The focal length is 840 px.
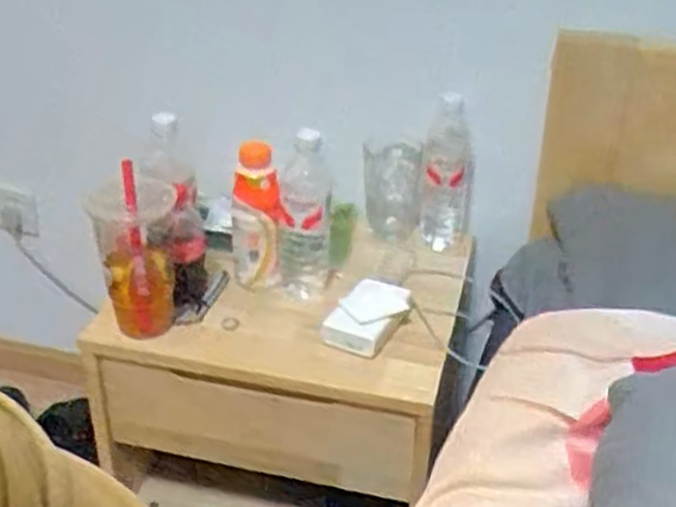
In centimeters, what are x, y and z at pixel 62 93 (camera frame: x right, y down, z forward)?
(-45.7, -26.5, 138.3)

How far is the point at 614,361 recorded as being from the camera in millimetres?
809

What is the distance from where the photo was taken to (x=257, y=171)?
1.02 meters

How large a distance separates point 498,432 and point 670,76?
487 millimetres

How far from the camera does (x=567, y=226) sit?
1131 millimetres

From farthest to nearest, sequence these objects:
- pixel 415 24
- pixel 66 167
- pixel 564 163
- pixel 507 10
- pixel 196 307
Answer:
pixel 66 167, pixel 564 163, pixel 196 307, pixel 415 24, pixel 507 10

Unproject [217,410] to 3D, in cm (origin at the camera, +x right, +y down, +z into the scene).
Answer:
(-14.6, 18.9, 101.4)

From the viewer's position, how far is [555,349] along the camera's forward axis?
2.772ft

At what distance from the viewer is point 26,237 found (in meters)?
1.48

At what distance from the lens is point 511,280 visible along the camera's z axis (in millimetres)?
1143

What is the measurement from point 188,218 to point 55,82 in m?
0.48

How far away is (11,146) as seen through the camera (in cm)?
144.2

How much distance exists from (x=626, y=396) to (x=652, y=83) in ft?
1.67

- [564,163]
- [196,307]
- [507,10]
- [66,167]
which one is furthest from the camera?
[66,167]

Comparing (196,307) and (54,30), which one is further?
(54,30)

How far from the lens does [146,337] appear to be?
101.3 centimetres

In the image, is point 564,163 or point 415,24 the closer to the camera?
point 415,24

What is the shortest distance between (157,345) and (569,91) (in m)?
0.66

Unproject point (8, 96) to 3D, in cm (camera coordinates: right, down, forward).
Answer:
(-55.9, -26.6, 141.4)

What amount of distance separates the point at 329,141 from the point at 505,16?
0.45m

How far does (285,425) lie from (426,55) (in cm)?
47.3

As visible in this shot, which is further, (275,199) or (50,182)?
(50,182)

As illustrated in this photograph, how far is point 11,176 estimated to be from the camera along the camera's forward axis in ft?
4.75
